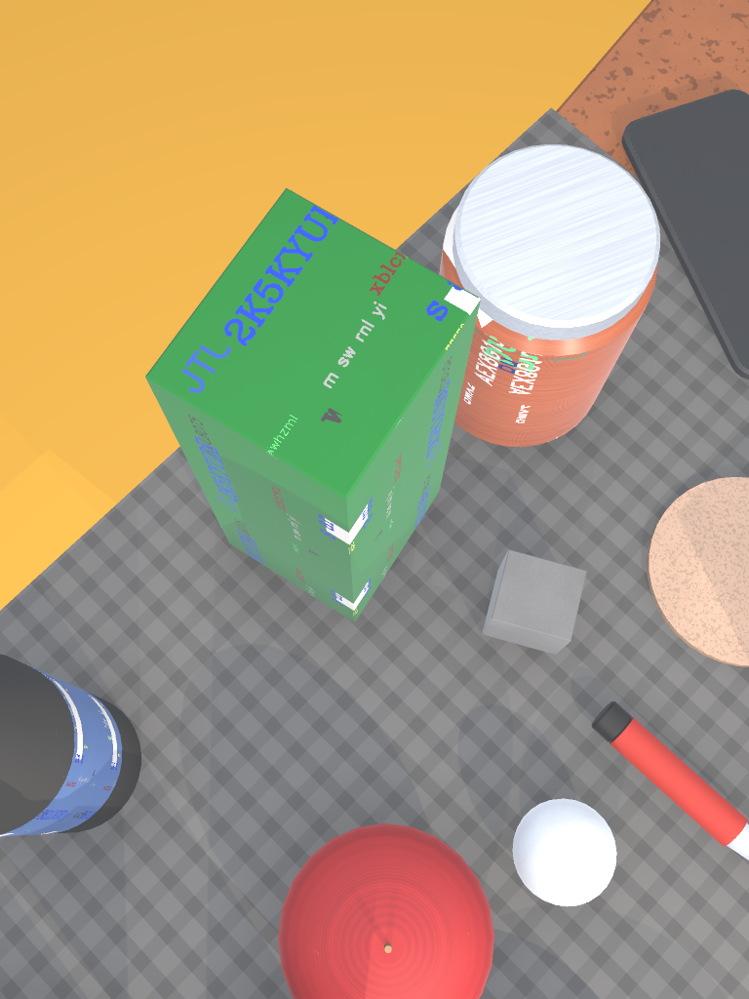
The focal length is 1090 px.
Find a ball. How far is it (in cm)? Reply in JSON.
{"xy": [565, 852], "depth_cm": 43.5}
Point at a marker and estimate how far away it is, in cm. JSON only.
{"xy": [673, 778], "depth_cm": 47.0}
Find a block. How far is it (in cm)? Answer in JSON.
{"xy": [534, 602], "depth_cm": 46.6}
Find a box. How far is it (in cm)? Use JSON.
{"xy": [319, 398], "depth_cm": 31.6}
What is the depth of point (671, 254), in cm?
55.8
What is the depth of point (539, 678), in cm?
49.7
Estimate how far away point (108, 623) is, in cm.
50.3
